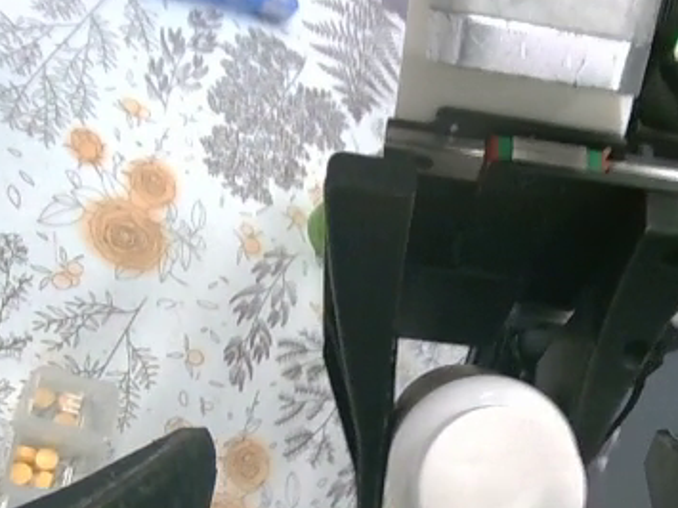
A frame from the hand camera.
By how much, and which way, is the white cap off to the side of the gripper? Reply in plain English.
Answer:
The left/right gap between the gripper fingers and the white cap measures 0.012 m right.
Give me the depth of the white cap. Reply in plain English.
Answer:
Looking through the camera, the white cap is about 0.169 m away.
